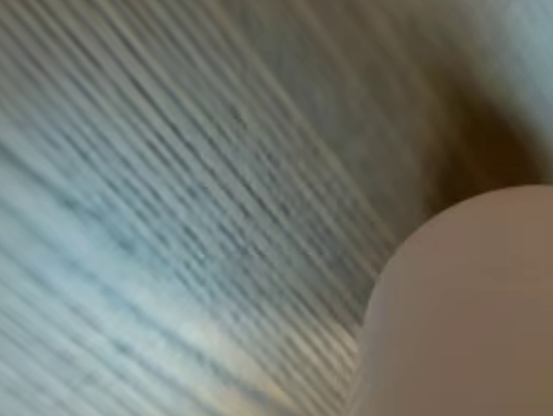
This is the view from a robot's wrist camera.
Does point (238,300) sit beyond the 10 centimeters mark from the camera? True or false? true
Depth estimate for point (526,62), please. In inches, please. approx. 5.2 inches
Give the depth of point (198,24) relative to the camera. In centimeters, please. approx. 13.6 centimeters
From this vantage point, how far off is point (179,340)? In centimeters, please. approx. 16.7 centimeters
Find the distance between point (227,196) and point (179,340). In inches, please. approx. 1.6 inches
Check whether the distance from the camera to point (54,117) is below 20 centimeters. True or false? true
